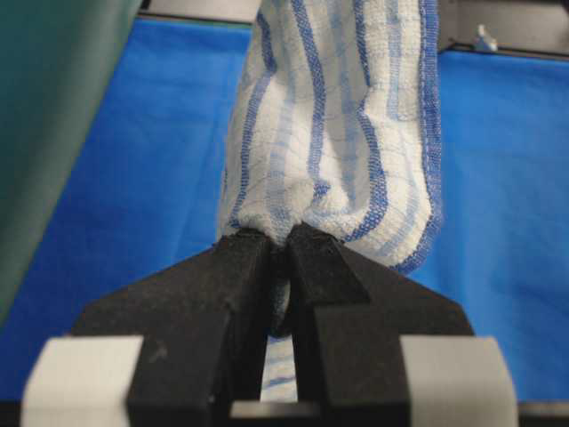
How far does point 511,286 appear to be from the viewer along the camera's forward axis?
592mm

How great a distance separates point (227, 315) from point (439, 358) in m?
0.033

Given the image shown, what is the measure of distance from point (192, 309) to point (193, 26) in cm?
80.7

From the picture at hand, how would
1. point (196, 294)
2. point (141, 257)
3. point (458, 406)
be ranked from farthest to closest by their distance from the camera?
point (141, 257) > point (196, 294) > point (458, 406)

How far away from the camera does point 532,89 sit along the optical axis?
77.0cm

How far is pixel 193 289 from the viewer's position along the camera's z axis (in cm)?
10.0

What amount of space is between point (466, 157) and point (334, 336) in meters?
0.658

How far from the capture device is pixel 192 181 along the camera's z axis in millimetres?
676

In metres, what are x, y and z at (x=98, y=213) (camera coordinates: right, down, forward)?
(-0.202, 0.005, 0.648)

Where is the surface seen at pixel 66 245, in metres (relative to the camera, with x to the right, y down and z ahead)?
(-0.229, 0.040, 0.623)

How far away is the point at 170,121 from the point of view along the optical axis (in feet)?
2.416

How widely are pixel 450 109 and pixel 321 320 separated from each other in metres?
0.711

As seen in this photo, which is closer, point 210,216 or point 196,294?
point 196,294

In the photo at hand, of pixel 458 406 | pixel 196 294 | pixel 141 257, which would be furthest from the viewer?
pixel 141 257

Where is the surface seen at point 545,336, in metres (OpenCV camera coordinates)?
(0.268, 0.126, 0.556)

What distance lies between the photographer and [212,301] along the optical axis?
0.097m

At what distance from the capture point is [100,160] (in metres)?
0.698

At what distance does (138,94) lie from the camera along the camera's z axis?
2.511 feet

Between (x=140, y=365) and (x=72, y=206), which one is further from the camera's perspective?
(x=72, y=206)

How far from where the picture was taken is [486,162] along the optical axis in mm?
694

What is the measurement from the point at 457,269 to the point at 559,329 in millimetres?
113

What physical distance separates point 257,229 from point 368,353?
2.27 inches
